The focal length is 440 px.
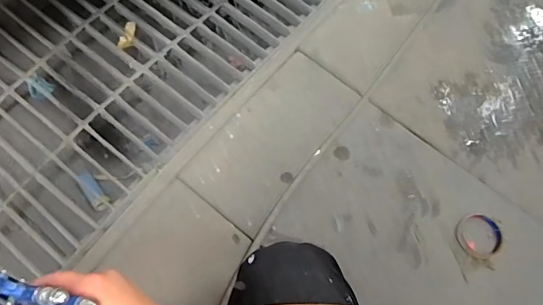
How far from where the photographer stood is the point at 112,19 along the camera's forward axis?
3.384 feet

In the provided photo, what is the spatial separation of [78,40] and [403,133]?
75.1 cm

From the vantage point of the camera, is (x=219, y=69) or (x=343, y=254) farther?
(x=219, y=69)

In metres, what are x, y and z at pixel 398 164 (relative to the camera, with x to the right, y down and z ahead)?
(0.260, 0.026, 0.900)

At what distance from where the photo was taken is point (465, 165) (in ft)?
3.01

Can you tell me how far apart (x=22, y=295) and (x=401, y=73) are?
0.86m

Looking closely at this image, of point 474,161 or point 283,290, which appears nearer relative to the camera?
point 283,290

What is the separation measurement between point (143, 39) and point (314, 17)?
41.2 cm

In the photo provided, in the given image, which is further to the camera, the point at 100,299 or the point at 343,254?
the point at 343,254

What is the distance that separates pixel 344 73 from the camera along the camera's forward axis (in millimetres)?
989

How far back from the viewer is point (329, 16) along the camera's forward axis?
106.1 cm

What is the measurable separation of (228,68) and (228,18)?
0.17 m

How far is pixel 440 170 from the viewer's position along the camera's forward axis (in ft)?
2.98

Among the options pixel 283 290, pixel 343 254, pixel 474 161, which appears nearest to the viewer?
pixel 283 290

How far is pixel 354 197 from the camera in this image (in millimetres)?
861

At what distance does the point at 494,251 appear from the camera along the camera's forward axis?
821 mm

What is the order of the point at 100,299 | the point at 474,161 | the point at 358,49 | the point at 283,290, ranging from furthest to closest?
the point at 358,49, the point at 474,161, the point at 283,290, the point at 100,299

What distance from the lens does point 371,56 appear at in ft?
3.31

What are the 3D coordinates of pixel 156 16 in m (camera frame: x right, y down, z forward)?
(-0.272, -0.322, 1.038)

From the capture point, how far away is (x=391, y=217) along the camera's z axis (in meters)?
0.85

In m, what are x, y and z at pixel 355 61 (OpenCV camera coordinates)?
(0.192, -0.209, 1.003)

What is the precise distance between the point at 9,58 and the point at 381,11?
878 mm

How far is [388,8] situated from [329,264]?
0.78 m
